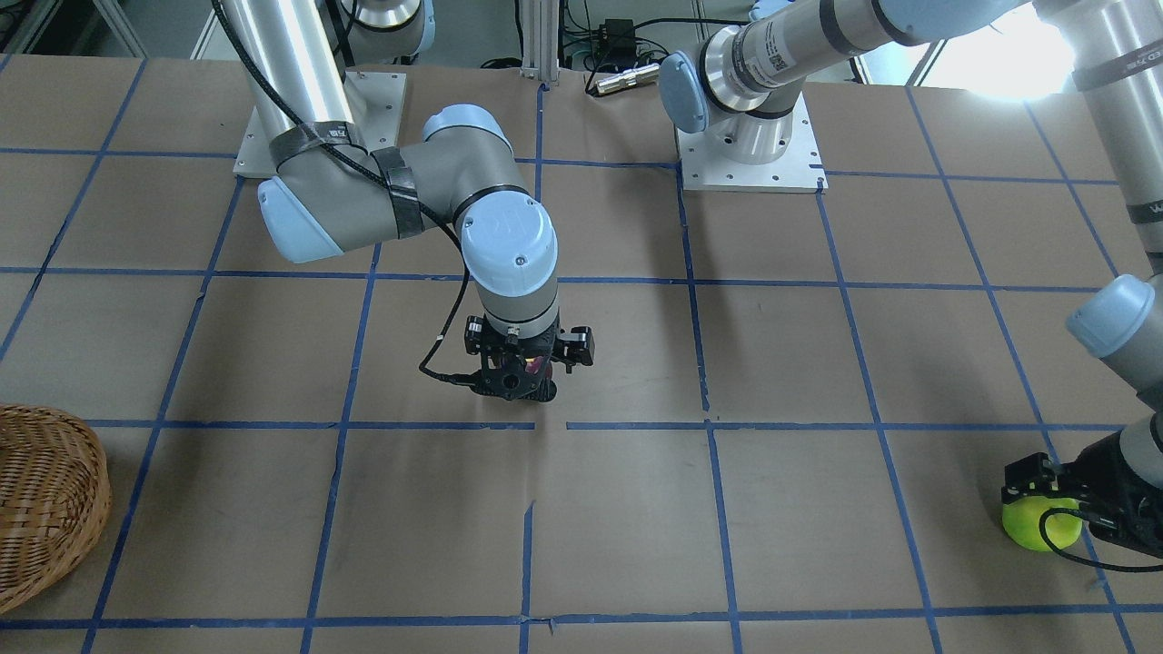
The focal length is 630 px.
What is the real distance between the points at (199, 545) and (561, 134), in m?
0.825
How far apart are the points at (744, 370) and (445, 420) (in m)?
0.425
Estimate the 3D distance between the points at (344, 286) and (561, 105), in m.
0.516
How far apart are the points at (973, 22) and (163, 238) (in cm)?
108.3
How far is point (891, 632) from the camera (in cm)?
74.5
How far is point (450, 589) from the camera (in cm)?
74.6
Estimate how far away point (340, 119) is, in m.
0.541
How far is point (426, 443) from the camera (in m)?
0.833
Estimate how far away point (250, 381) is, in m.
0.866
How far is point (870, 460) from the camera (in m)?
0.855
